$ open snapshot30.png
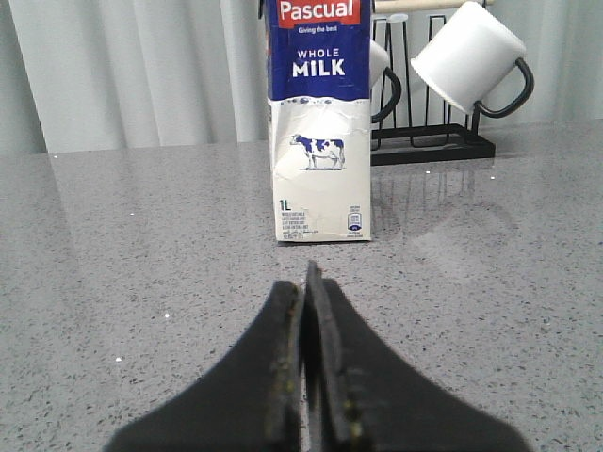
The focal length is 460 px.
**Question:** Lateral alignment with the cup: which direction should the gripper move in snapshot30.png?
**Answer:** right

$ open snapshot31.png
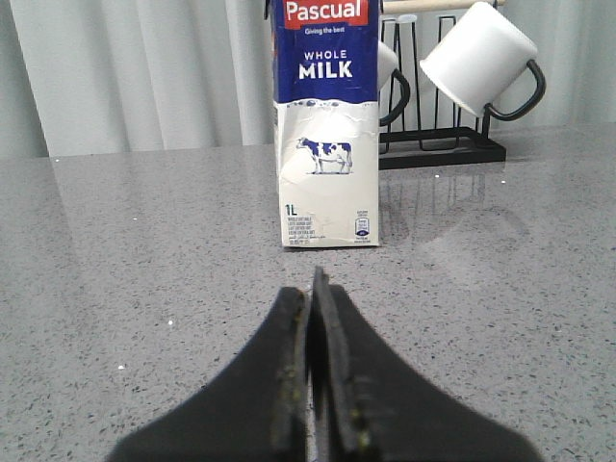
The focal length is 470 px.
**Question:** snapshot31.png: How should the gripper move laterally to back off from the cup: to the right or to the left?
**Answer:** left

